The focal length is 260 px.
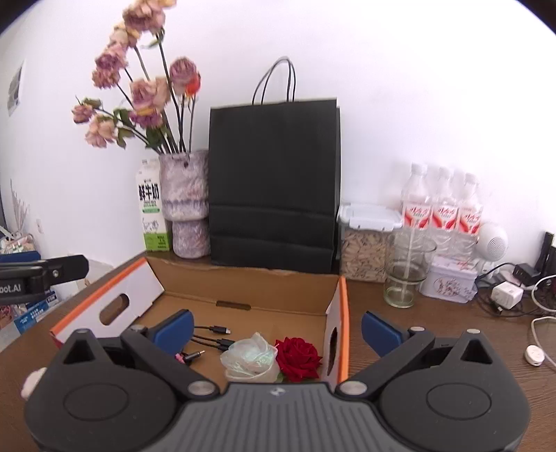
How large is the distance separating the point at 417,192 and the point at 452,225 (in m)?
0.10

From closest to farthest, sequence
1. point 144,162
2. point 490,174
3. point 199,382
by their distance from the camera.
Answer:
point 199,382
point 490,174
point 144,162

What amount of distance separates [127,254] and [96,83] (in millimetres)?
594

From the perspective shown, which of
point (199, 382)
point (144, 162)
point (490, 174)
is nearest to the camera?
point (199, 382)

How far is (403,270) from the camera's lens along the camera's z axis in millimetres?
382

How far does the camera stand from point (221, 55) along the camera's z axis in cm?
46.9

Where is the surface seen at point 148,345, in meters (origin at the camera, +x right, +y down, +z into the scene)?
(-0.043, 0.031, 0.073)

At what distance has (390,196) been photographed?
1.619ft

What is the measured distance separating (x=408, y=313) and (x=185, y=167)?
49.0 cm

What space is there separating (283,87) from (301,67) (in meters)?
0.06

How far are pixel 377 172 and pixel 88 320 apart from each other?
0.56m

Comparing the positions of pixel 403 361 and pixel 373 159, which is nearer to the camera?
pixel 403 361

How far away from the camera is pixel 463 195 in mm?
413

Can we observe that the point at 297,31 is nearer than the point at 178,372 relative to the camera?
No

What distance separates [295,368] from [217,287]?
0.632ft

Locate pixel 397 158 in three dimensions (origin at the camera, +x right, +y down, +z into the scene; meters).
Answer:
(0.239, -0.188, 0.458)

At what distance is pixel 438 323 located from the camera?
338mm

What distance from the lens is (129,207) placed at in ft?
2.37

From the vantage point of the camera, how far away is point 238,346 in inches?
9.67

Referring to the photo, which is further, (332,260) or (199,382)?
(332,260)

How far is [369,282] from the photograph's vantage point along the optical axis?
461mm

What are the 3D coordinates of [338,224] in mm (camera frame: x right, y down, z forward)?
(104, -47, 442)

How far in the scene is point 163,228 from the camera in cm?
58.8
